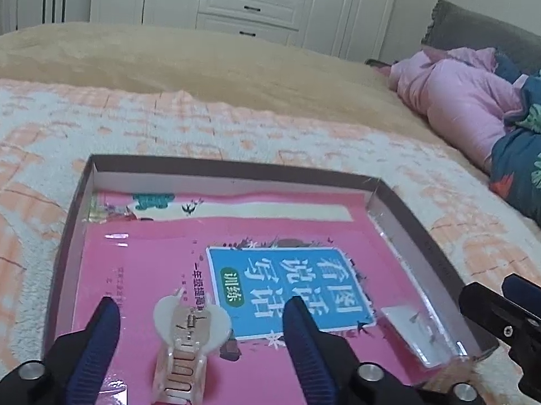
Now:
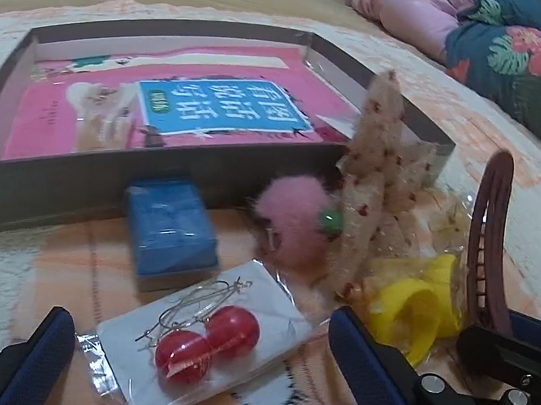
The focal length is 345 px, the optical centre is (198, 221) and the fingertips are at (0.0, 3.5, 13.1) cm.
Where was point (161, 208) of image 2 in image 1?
out of view
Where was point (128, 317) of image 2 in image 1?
out of view
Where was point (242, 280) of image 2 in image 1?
out of view
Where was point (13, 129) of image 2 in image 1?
[76, 305]
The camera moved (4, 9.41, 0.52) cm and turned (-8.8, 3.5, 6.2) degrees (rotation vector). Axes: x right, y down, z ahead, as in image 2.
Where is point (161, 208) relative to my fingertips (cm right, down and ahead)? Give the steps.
Same point in image 1: out of view, so can't triangulate
Estimated depth: about 13.3 cm
Right of the camera = (x - centre x) * depth / focal length = (161 - 198) * 13.3 / 345 = -1.4 cm
Down from the camera = (y - centre y) * depth / focal length = (208 - 221) * 13.3 / 345 = -0.5 cm
Offset = (right, down, depth) - fingertips = (-1.4, -0.5, 13.3) - (0.0, 3.5, 13.1) = (-1.4, -4.0, 0.2) cm
Is that point where the fingertips would close? no
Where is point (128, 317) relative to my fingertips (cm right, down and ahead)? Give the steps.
Same point in image 1: out of view, so can't triangulate
Estimated depth: about 11.1 cm
Right of the camera: about -2.4 cm
Down from the camera: about 3.2 cm
Offset = (right, down, depth) - fingertips = (-2.4, 3.2, 11.1) - (0.0, 3.5, 13.1) = (-2.4, -0.3, -2.0) cm
Is that point where the fingertips would close? maybe
